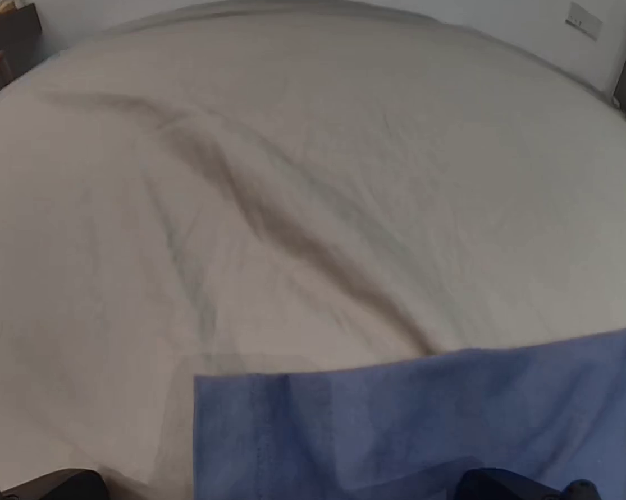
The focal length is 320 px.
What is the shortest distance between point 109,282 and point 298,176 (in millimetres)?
100

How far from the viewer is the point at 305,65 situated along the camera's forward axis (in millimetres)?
293

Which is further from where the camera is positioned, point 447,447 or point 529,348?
point 529,348

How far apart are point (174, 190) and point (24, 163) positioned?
0.168m

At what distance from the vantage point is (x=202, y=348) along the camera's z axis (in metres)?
0.096

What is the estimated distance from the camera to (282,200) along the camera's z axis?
14.5 cm

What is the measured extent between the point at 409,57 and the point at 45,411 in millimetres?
475

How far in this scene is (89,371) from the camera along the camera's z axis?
0.086 metres

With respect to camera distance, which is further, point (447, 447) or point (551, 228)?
point (551, 228)

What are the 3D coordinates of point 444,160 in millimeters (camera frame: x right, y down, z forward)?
(80, -57, 184)

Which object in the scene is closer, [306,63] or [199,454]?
[199,454]

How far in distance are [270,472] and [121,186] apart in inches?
6.15

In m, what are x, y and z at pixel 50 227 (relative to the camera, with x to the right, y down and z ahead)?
(-0.136, -0.020, 0.132)

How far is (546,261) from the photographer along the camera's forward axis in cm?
13.8

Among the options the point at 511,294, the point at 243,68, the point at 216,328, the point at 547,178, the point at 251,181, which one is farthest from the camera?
the point at 243,68

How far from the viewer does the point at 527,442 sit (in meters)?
0.079

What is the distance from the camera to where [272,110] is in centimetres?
21.2

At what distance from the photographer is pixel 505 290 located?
4.82 inches

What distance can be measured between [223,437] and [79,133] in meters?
0.254

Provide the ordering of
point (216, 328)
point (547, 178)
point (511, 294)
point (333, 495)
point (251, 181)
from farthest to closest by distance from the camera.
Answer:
point (547, 178) > point (251, 181) > point (511, 294) > point (216, 328) > point (333, 495)

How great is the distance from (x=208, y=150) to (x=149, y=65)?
10.38 inches

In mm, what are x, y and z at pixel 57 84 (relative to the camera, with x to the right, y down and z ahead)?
(-360, -274, 339)

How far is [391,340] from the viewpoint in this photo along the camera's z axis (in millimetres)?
103
